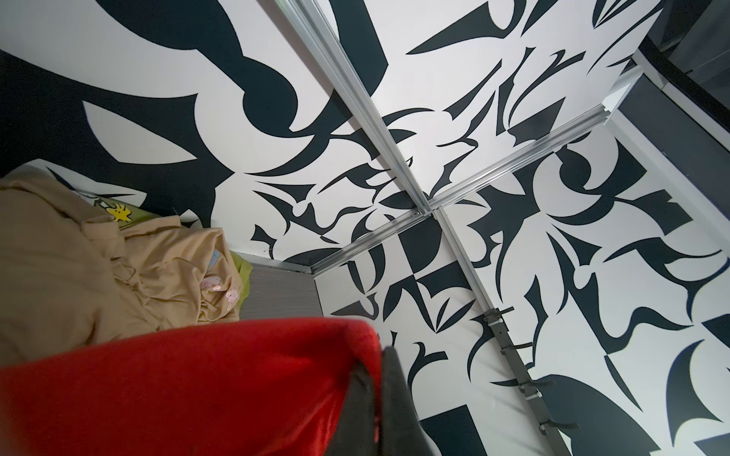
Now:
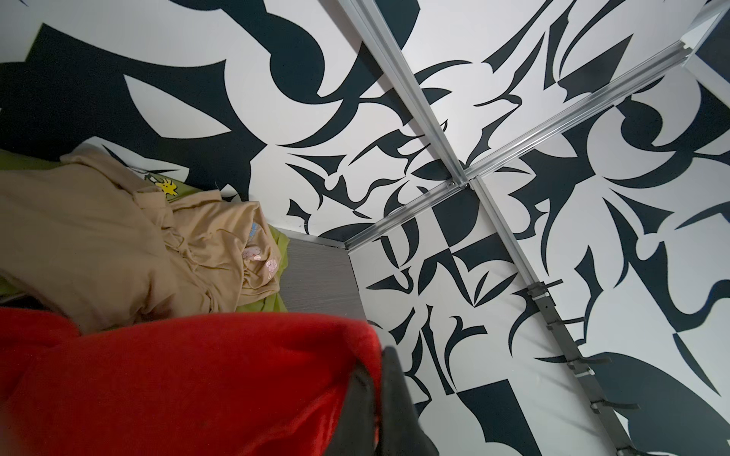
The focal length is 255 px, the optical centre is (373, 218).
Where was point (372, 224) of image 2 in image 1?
[340, 249]
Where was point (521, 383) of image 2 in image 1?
[479, 408]
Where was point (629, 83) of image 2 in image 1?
[564, 134]
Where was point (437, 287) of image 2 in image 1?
[401, 313]
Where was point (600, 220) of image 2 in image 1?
[545, 252]
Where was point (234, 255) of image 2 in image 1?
[191, 285]
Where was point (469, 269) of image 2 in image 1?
[431, 296]
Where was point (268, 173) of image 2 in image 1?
[234, 199]
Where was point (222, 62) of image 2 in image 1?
[194, 95]
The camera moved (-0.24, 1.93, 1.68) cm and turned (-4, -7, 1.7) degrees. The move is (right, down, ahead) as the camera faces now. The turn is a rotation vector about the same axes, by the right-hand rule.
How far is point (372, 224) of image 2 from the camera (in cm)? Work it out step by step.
Match in image 1: (340, 249)
Lens distortion: small
With the camera's turn undone = (340, 249) rotated by (4, 7, -1.7) degrees = (372, 231)
Parallax in y = 231 - 224 = 7 px, too small to triangulate
Estimated depth: about 84.3 cm
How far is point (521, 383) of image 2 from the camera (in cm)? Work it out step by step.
Match in image 1: (479, 408)
Lens distortion: small, but non-square pixels can throw off triangulation
Estimated depth: about 59.7 cm
